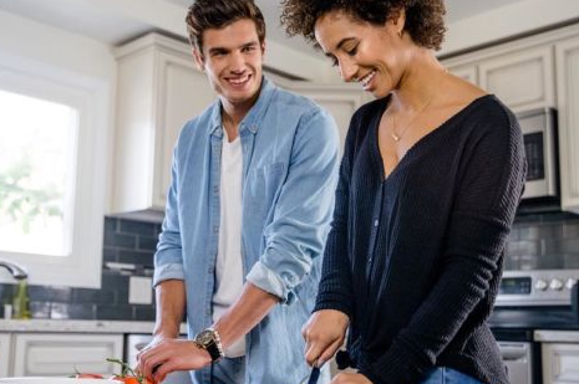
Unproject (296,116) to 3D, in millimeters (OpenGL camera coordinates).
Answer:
(15, 158, -1559)

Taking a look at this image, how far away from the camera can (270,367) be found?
54.5 inches

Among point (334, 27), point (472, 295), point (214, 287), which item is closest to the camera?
point (472, 295)

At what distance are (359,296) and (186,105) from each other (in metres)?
2.86

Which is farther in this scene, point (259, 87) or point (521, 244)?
point (521, 244)

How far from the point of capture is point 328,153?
1.53 meters

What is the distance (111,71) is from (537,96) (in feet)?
7.36

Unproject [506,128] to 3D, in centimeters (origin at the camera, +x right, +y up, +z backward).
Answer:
(32, 9, -112)

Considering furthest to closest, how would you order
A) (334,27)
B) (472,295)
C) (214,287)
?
(214,287) → (334,27) → (472,295)

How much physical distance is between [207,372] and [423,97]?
673 mm

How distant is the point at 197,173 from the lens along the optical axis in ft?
5.43

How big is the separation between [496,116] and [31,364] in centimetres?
236

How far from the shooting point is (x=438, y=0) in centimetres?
127

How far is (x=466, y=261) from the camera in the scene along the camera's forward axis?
105 cm

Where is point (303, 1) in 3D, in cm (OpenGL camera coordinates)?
(2, 33, -130)

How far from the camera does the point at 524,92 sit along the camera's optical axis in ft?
12.9

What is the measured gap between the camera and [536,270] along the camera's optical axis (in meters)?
4.09

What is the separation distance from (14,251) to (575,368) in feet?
8.49

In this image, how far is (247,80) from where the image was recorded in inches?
63.5

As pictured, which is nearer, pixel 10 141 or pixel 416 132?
pixel 416 132

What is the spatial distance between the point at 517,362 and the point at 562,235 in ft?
3.39

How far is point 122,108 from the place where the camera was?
13.1 feet

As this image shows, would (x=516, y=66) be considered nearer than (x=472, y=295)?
No
